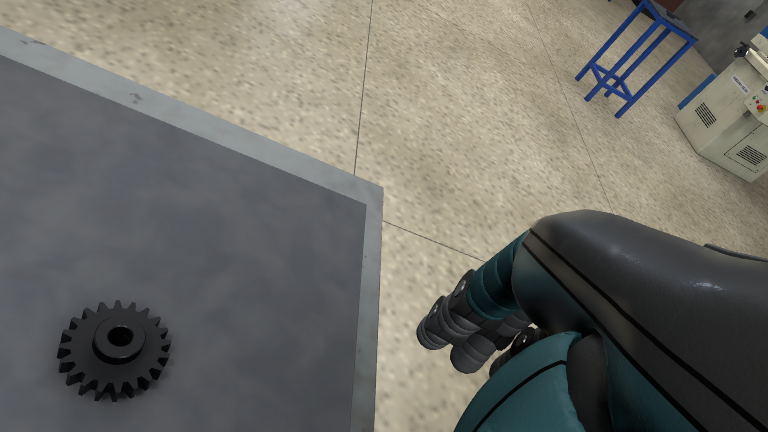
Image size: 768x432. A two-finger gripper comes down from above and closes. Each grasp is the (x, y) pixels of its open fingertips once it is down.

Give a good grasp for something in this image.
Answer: [[47, 336], [177, 362]]

